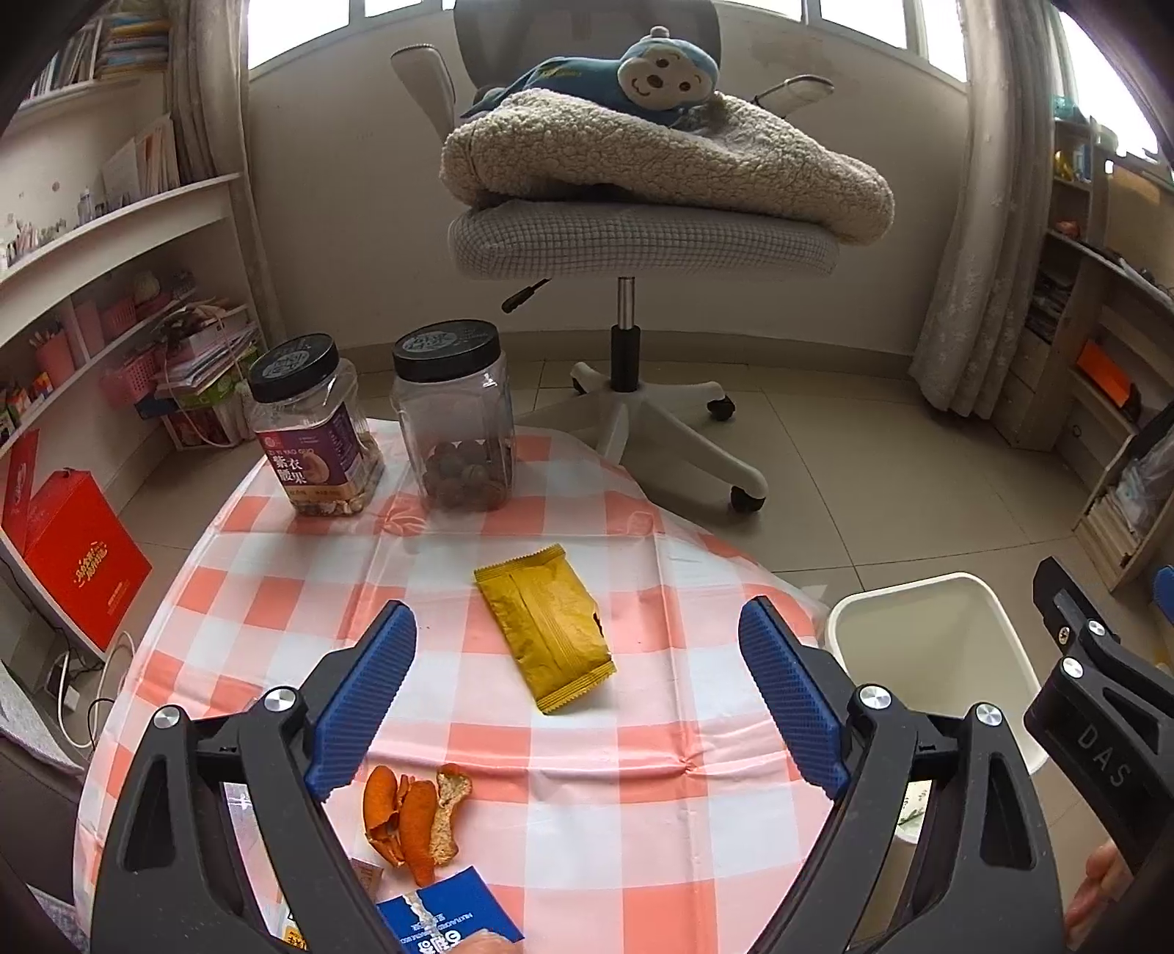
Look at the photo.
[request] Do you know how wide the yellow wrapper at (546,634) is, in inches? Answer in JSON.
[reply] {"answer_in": 2.8}
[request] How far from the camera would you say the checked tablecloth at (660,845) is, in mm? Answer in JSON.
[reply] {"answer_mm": 202}
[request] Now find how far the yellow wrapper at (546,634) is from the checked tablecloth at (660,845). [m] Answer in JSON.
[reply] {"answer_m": 0.163}
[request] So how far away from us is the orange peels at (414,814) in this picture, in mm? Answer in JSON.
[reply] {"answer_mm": 203}
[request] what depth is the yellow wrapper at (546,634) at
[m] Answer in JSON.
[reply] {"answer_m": 0.299}
